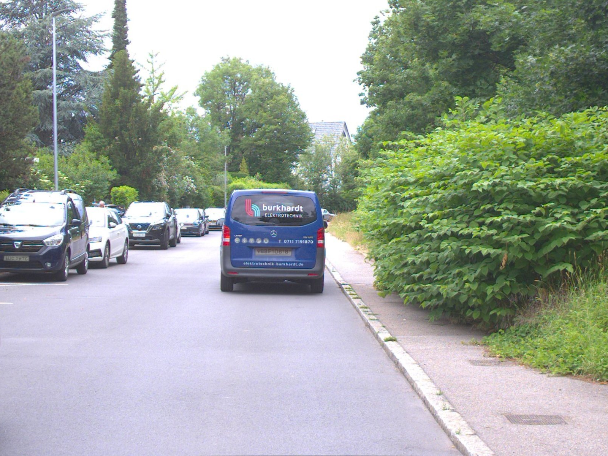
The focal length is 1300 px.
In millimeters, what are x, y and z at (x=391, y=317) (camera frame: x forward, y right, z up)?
(17816, 1193, -1216)

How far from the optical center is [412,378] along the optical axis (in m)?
11.8

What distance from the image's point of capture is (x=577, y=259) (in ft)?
45.5

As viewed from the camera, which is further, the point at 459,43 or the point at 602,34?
the point at 459,43

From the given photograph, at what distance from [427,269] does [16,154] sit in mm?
20619

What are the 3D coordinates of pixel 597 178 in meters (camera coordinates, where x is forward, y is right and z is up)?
(13.88, 3.13, 0.52)

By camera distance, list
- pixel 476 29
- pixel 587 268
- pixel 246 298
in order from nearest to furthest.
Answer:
pixel 587 268 → pixel 246 298 → pixel 476 29

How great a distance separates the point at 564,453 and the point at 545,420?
125 cm

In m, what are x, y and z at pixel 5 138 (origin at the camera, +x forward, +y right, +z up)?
(36.02, -8.26, 2.48)

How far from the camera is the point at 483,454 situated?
7949mm

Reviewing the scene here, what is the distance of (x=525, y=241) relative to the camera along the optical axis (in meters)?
13.4

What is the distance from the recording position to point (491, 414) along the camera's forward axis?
9.51m

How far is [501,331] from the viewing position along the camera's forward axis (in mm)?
15609

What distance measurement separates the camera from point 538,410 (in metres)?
9.65

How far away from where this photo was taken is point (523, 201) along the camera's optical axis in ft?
46.1

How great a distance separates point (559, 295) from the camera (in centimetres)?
1410

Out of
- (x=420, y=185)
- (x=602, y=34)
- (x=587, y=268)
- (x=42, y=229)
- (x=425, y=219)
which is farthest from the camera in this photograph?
(x=42, y=229)

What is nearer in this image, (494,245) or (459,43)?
(494,245)

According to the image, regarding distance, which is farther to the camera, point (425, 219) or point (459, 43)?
point (459, 43)

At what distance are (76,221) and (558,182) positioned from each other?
14.3 meters

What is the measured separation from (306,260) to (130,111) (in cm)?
4812

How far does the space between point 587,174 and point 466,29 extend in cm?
1408

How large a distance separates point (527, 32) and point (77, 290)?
1030cm
